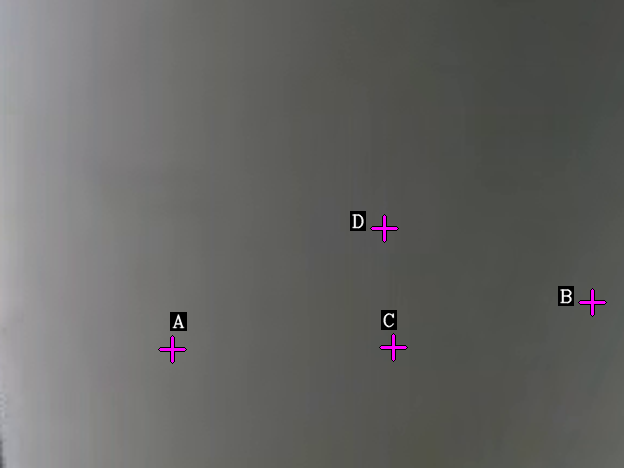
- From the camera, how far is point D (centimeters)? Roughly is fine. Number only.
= 5
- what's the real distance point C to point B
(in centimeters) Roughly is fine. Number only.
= 1
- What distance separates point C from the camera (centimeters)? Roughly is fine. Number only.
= 5
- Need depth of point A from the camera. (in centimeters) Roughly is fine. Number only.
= 5
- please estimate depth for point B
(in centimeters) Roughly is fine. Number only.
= 5
